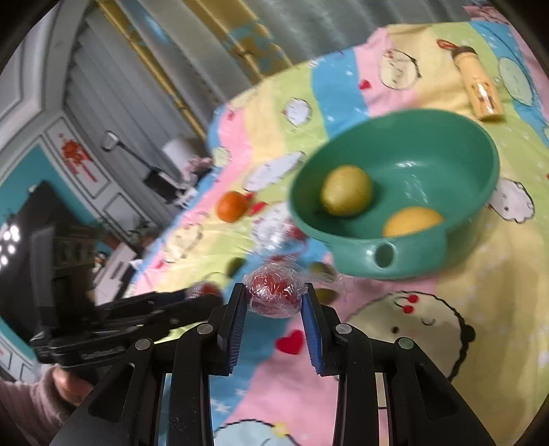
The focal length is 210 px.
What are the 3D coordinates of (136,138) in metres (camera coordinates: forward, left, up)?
(1.387, 1.158, 0.813)

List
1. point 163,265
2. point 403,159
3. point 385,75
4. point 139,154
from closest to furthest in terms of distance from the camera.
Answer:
point 403,159 → point 385,75 → point 163,265 → point 139,154

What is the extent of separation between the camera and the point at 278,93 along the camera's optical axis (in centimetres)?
47.8

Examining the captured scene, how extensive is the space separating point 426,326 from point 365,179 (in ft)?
0.531

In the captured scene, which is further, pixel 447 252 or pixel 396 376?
pixel 447 252

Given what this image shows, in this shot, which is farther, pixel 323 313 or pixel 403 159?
pixel 403 159

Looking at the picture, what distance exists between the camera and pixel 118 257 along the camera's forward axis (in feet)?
6.021

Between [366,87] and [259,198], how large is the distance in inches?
13.38

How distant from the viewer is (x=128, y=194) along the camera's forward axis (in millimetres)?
2100

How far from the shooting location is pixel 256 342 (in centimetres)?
18.9

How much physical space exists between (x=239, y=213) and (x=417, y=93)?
1.453ft

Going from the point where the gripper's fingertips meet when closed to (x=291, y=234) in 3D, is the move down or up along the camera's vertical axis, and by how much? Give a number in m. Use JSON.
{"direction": "up", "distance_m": 0.037}

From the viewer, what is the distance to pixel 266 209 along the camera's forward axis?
373 millimetres

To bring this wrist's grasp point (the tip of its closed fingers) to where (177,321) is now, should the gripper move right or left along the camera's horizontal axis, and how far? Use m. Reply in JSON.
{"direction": "left", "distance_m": 0.068}

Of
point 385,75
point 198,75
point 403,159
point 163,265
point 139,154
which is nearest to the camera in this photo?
point 403,159

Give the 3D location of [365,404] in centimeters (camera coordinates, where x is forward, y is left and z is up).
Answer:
(3.9, -2.5, -4.6)

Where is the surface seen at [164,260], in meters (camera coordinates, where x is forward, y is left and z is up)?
(0.484, 0.274, -0.065)

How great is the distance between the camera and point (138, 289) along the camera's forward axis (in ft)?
1.499

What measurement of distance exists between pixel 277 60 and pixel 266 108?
1.593ft

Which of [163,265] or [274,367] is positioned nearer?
[274,367]

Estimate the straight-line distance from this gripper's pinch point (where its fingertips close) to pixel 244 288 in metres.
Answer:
0.024

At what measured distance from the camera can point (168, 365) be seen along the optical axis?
0.198ft

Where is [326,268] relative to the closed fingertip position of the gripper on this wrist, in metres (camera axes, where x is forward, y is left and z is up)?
(0.071, -0.051, 0.003)

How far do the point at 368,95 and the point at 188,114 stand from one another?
1.113 m

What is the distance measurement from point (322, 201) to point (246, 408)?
0.744 ft

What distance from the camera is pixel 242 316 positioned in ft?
0.321

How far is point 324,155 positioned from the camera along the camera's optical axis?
0.243 metres
